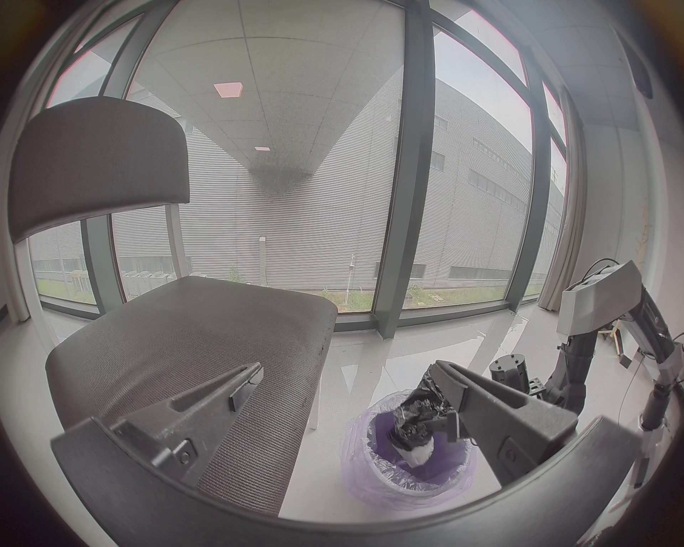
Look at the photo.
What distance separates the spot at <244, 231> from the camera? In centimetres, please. 70.6 cm
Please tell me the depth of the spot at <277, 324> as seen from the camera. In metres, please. 0.243 m
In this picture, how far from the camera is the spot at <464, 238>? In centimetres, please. 101.5 cm
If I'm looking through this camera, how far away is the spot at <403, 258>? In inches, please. 30.1 in
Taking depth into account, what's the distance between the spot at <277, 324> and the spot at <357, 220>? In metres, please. 0.672 m
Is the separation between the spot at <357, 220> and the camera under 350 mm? No
